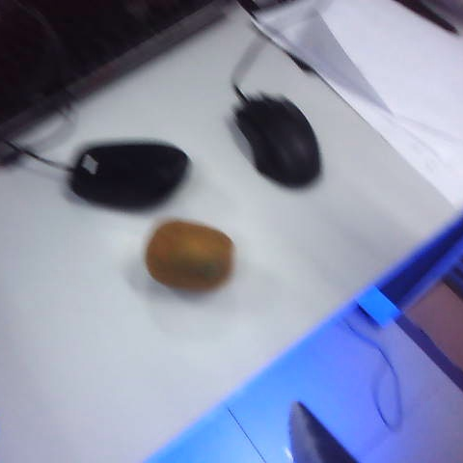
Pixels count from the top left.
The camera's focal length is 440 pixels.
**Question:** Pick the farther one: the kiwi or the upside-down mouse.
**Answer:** the upside-down mouse

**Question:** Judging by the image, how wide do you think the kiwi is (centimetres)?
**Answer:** 6.5 centimeters

